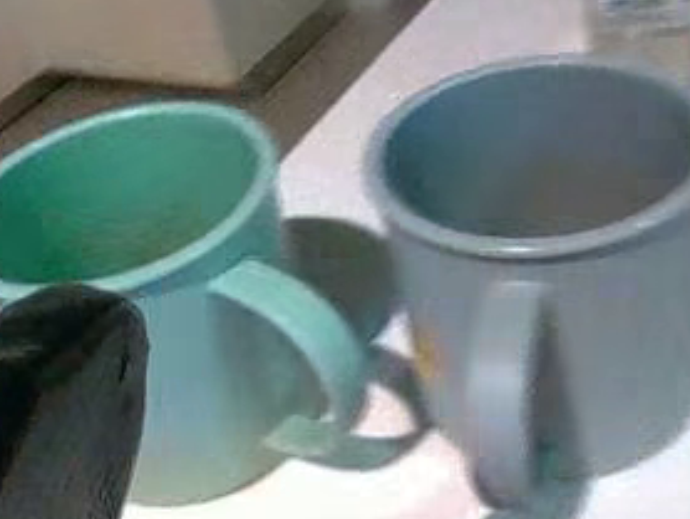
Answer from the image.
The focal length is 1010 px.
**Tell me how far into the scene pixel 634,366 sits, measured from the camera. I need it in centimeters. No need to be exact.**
It's roughly 22cm from the lens.

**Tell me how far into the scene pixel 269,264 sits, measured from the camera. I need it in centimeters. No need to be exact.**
It's roughly 24cm from the lens.

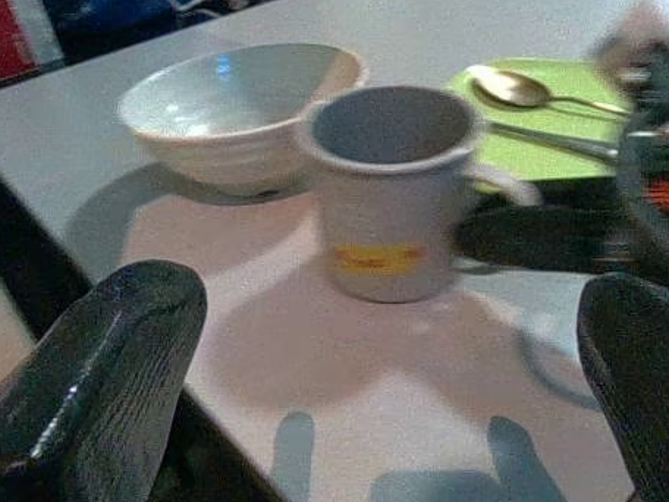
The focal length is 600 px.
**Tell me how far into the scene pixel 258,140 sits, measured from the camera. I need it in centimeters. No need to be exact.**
It's roughly 31cm from the lens.

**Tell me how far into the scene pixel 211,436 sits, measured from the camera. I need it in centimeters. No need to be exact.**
It's roughly 25cm from the lens.

